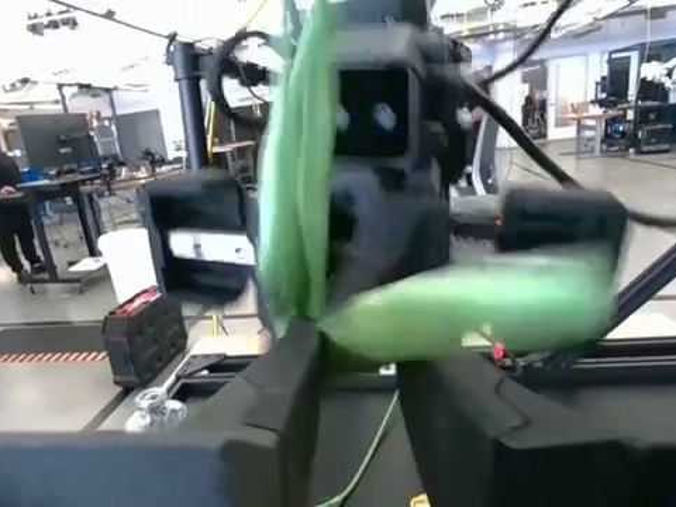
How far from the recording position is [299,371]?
2.96 inches

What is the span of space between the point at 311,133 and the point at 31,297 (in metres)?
4.719

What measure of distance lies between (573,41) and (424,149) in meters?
5.620

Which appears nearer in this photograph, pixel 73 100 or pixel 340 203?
pixel 340 203

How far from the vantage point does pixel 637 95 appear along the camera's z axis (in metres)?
4.998

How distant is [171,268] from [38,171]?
411.2 centimetres

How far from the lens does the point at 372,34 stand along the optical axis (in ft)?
0.585

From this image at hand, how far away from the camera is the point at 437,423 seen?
79 millimetres

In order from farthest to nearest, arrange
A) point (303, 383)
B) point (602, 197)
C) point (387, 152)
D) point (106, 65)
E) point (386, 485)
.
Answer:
point (106, 65) → point (386, 485) → point (387, 152) → point (602, 197) → point (303, 383)

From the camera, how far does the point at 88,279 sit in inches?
164.77

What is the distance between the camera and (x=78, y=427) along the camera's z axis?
6.625 feet

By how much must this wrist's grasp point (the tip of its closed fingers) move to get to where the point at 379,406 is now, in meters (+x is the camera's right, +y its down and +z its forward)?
(0.045, 0.168, 0.452)

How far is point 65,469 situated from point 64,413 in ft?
8.491

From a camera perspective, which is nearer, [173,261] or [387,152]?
[387,152]

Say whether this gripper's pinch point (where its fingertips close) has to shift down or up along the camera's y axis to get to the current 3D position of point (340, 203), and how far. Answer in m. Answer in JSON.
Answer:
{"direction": "up", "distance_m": 0.039}

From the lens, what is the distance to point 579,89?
492.5 cm

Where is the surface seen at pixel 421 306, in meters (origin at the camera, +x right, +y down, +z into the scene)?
(0.016, 0.010, 0.089)

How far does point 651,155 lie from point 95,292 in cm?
606.4

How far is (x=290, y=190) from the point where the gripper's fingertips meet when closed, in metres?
0.039

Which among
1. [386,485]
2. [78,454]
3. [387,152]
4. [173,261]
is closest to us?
[78,454]

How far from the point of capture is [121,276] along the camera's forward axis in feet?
9.843

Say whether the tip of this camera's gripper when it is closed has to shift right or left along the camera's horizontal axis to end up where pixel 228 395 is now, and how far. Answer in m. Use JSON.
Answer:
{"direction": "left", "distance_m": 0.021}

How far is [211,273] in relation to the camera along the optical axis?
7.83 inches

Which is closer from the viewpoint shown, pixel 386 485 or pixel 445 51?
pixel 445 51

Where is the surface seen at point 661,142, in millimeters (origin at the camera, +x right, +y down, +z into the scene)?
(3596, -1231, 5195)

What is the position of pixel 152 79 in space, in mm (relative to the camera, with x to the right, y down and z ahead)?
(-2015, -1889, 4849)

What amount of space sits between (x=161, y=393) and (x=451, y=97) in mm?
401
